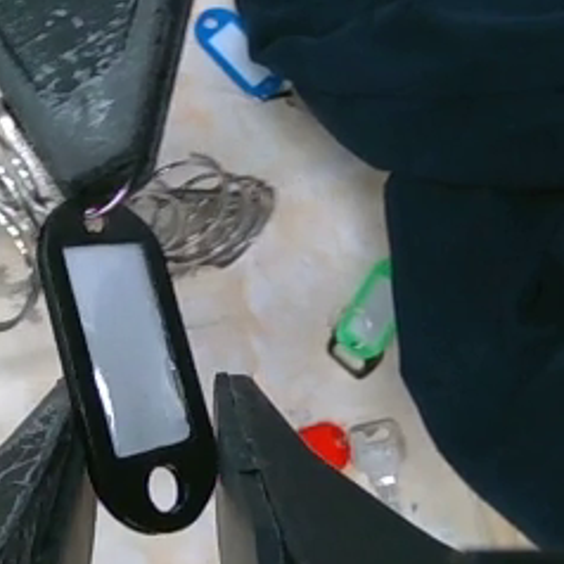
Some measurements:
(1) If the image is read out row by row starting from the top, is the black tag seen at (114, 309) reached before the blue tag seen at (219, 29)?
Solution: no
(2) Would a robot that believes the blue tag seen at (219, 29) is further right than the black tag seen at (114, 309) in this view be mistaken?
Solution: no
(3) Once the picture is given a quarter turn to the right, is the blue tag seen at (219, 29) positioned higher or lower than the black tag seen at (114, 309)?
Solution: lower
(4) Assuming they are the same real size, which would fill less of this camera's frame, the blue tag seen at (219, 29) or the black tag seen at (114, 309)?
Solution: the blue tag
